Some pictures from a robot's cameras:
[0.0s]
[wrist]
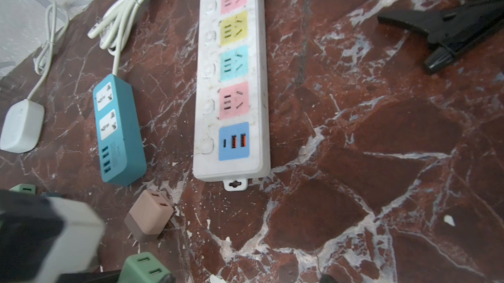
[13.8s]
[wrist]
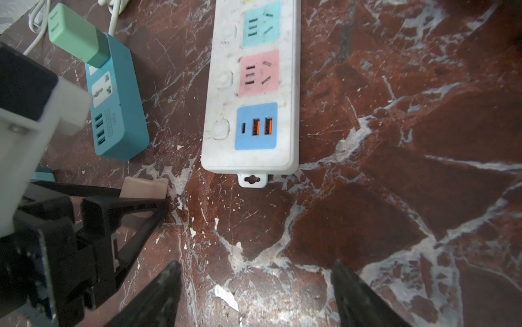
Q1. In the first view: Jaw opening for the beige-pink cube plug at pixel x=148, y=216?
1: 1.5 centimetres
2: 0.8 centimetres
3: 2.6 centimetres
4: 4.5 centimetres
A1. 4

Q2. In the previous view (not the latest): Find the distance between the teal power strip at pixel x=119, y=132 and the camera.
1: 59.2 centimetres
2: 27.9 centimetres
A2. 2

